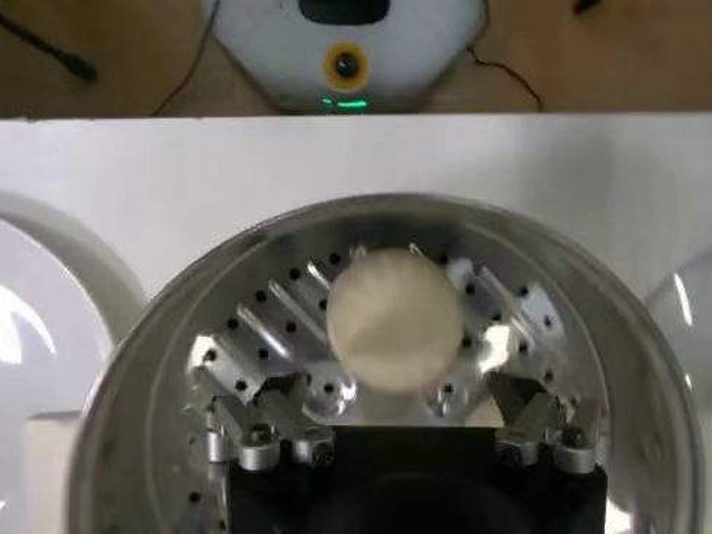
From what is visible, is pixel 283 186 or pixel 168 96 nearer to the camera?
pixel 283 186

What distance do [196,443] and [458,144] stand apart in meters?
0.310

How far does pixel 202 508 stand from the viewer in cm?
28.6

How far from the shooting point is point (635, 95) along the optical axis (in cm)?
113.5

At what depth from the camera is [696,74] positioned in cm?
113.3

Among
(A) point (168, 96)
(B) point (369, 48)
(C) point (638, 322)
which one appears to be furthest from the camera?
(A) point (168, 96)

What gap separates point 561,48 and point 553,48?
0.071 ft

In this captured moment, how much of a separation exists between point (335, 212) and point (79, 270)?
12.23 inches

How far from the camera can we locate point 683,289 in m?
0.433

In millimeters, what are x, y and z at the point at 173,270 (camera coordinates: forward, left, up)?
(416, 157, -3)

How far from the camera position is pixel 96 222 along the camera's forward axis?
1.345 ft

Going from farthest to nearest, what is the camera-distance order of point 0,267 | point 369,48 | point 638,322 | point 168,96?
point 168,96
point 369,48
point 0,267
point 638,322

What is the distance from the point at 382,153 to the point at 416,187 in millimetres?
43

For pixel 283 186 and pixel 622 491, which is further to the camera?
pixel 283 186

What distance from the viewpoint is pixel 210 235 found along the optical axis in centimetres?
41.4

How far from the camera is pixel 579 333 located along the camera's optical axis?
0.275m

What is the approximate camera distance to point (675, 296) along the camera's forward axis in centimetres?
43.3

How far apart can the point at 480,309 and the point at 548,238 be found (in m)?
0.088

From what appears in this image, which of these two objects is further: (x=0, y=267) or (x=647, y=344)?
(x=0, y=267)

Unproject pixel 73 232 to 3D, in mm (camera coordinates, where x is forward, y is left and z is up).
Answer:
(410, 239, 29)

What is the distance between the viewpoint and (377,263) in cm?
25.2

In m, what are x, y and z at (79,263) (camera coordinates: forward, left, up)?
(0.413, 0.235, 0.003)

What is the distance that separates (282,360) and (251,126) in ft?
0.719
